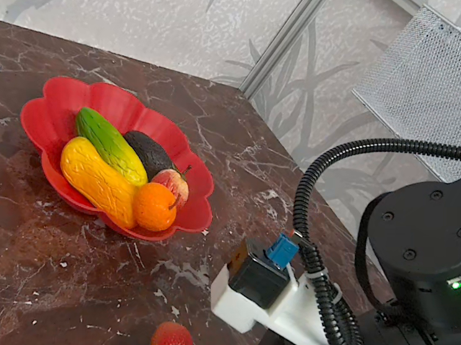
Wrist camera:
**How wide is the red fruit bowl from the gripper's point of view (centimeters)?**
approximately 24.7 cm

